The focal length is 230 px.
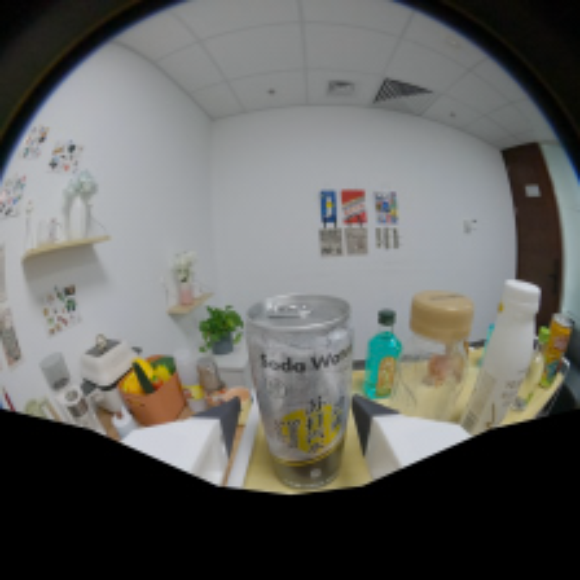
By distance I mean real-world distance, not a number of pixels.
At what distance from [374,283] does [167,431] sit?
1.992m

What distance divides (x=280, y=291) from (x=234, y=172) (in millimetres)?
1151

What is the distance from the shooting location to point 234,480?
0.368 feet

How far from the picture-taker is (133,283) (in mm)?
902

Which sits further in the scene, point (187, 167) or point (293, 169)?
point (293, 169)

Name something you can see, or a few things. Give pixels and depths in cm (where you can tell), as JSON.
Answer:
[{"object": "soda water can", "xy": [301, 389]}, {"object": "wall posters", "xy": [353, 221], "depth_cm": 178.9}]

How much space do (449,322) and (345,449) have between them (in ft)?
0.482

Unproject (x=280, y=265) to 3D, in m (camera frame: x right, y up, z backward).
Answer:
(-0.079, 0.224, -1.923)

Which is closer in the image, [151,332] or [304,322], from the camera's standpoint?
[304,322]

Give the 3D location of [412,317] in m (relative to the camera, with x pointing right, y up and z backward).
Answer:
(0.066, -0.014, -0.108)

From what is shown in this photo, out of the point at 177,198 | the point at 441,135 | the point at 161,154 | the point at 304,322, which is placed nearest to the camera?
the point at 304,322

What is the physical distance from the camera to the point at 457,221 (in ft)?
5.547

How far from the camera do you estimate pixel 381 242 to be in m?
1.805

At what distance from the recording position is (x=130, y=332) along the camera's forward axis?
859mm

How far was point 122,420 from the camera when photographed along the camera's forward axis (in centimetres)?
40.3

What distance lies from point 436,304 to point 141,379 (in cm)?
63.3

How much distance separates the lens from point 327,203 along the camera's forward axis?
5.808 feet

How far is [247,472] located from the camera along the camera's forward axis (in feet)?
0.460
